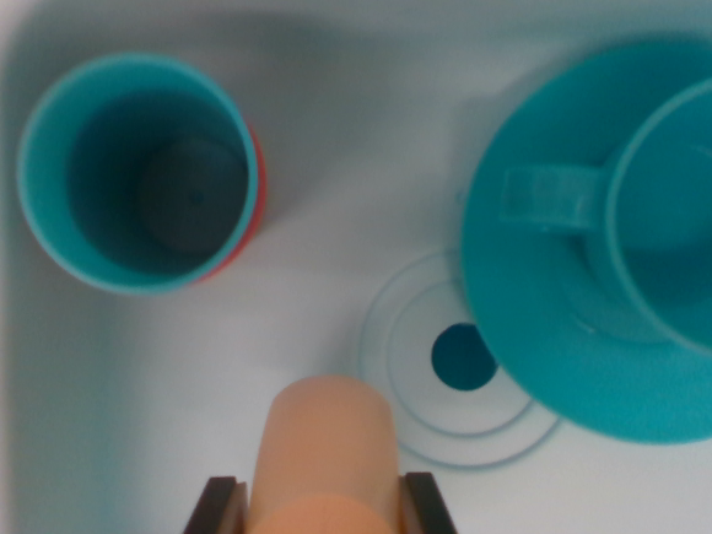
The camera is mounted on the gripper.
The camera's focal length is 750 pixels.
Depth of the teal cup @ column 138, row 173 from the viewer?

18.0 cm

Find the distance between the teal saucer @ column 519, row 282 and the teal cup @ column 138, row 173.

9.9 cm

